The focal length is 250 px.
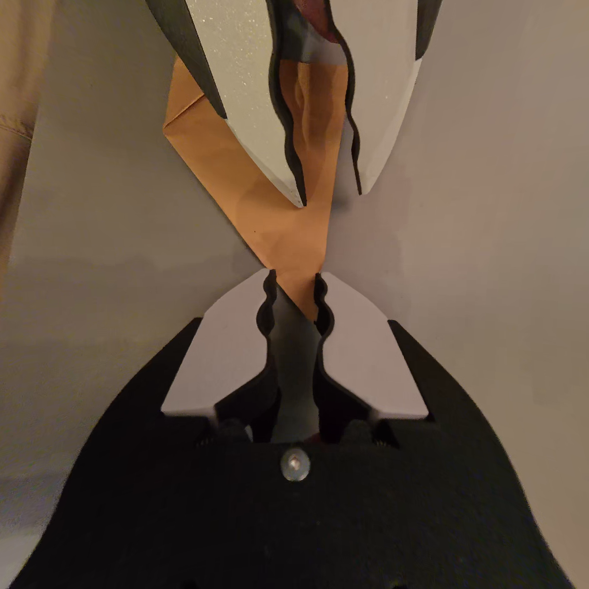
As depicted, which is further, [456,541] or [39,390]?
[39,390]

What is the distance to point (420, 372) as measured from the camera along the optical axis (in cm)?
7.3

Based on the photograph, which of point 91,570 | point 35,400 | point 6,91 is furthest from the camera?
point 6,91

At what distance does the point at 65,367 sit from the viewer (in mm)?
139

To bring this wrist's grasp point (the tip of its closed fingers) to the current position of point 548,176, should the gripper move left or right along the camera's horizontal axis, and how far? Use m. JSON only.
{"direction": "right", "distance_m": 0.158}

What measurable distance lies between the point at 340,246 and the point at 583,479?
0.667 ft

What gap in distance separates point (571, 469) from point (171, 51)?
346mm

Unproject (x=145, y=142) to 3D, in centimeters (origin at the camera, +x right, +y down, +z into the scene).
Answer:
(-8.7, -8.9, 14.5)

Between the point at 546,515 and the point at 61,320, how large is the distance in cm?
30.6

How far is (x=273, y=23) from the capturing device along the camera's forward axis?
0.08m

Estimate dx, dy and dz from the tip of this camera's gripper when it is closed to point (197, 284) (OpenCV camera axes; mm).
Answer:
(-57, 5, 1)

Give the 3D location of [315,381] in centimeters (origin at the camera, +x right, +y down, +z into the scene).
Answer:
(0.7, 2.8, 8.0)

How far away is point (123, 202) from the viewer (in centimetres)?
14.3

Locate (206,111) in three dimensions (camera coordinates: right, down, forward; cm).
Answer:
(-5.2, -10.8, 14.6)

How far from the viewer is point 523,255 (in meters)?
0.15

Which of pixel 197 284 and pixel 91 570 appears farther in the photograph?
pixel 197 284

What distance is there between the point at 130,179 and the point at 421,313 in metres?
0.19

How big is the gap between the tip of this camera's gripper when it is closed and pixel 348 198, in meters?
0.06

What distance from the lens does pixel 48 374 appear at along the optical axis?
0.454ft

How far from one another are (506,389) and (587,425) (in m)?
0.06

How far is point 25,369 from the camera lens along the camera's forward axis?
138mm

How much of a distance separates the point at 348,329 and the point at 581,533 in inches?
8.26

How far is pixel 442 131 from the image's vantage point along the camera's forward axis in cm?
15.3

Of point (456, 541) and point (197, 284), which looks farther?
point (197, 284)

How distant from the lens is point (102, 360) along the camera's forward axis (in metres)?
0.14

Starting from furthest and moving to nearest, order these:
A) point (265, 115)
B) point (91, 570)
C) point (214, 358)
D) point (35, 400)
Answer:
point (35, 400)
point (265, 115)
point (214, 358)
point (91, 570)

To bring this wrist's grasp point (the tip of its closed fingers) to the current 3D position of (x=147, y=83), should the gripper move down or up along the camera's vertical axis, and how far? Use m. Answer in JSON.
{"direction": "up", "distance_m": 0.114}
